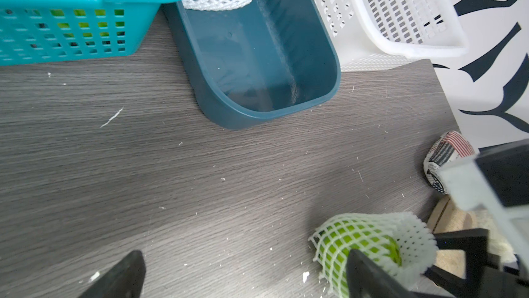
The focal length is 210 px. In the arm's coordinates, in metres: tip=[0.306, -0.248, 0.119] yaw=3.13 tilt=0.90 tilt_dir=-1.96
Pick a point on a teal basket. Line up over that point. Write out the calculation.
Teal basket: at (18, 14)
Spot straight below the gripper: (192, 244)
Offset right in the picture: about -0.120 m
Offset up in the picture: about 0.115 m
Picture right, in the arm's axes = (cos(yaw), sin(yaw)) = (cos(3.13), sin(3.13)) = (-1.000, 0.012)
Picture up, in the arm's axes = (-sin(yaw), cos(yaw)) = (-0.012, -1.000)
Move = offset right * picture right + offset up * picture up = -0.120 * (-1.000, 0.012) + 0.115 * (-0.012, -1.000) = (0.119, -0.116) m
New position = tip + move = (0.306, -0.248) + (0.119, -0.116) = (0.425, -0.364) m
Length of the move = sqrt(0.119^2 + (-0.116)^2) = 0.166 m
Lined up before the move (within 0.02 m)? 0.166 >= 0.02, so no
